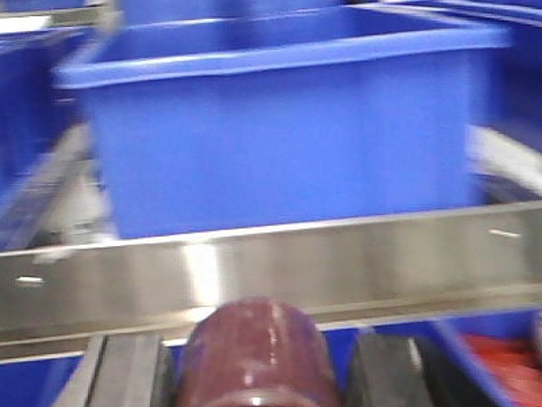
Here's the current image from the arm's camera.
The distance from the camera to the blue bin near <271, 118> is 22.2 in.
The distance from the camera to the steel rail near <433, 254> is 23.3 in.
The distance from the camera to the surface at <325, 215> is 23.6 in.
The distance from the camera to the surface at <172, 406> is 4.0 in.
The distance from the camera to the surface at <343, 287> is 23.3 in.
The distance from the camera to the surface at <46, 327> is 23.2 in.
